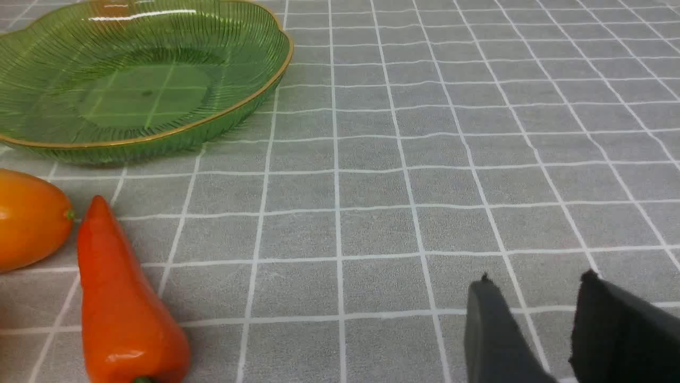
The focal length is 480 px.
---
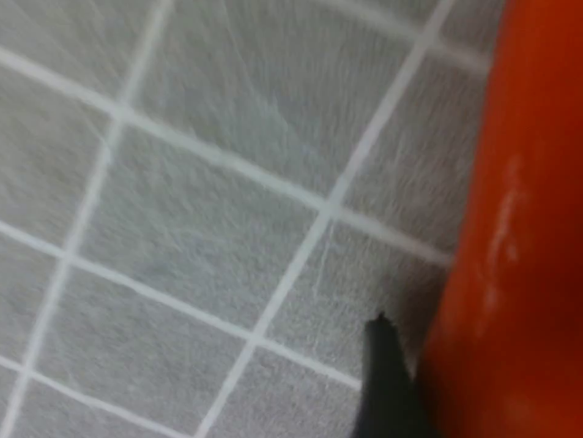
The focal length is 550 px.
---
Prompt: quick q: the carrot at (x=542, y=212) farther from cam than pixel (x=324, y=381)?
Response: No

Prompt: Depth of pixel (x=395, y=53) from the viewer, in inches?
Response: ~4.1 inches

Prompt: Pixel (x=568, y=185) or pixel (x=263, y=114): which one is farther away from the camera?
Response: Pixel (x=263, y=114)

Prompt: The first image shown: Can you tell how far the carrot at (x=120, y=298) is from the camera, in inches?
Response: ~8.7 inches

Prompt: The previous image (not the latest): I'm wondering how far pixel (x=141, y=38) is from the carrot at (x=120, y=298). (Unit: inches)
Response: ~13.0 inches

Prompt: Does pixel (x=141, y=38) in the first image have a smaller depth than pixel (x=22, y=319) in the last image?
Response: No

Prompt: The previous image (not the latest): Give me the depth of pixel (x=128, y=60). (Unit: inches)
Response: ~17.8 inches

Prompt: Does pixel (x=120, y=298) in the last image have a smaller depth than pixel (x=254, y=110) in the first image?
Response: Yes

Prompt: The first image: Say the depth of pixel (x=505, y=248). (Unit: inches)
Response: ~11.2 inches

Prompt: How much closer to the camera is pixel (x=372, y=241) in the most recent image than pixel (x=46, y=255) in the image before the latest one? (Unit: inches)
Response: 5.8 inches

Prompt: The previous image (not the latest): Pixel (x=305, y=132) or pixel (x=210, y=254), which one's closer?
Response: Pixel (x=210, y=254)

